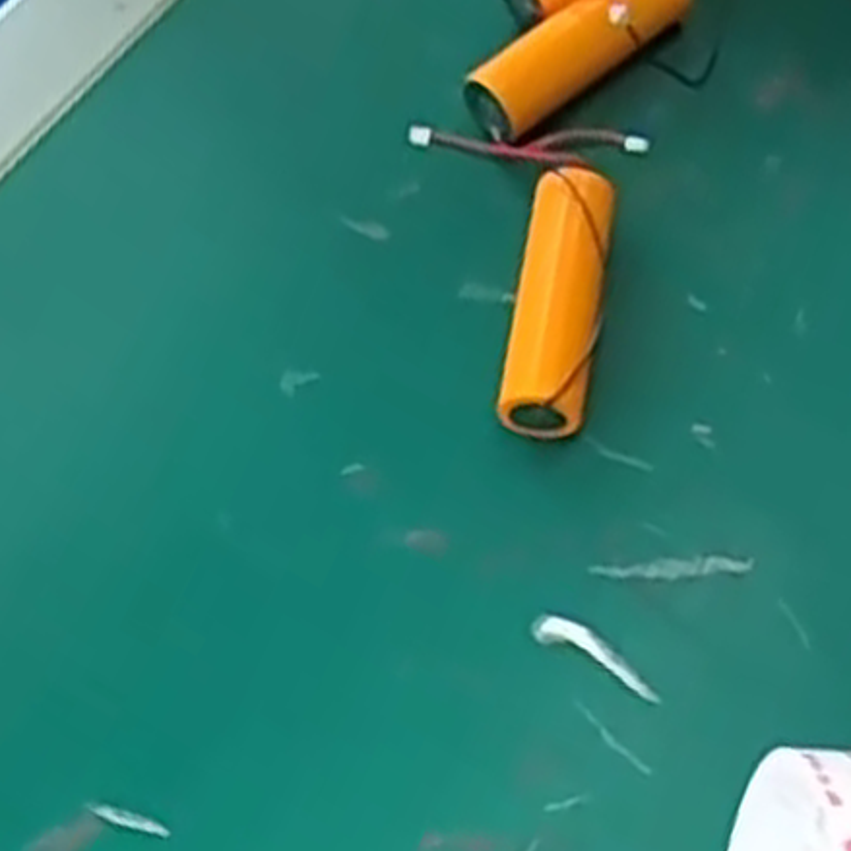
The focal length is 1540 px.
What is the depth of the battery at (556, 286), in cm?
40.9
